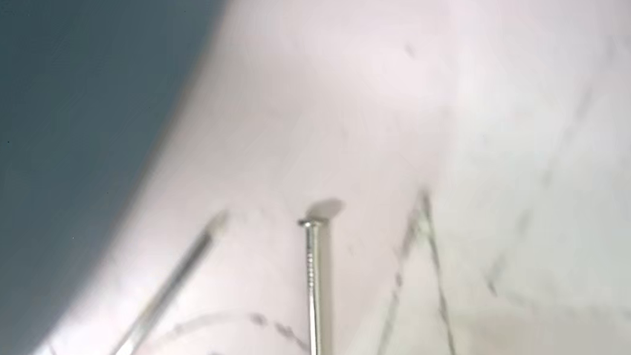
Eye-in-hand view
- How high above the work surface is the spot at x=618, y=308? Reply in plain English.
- Its height is 0 mm.
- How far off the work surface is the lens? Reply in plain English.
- The camera is at 92 mm.
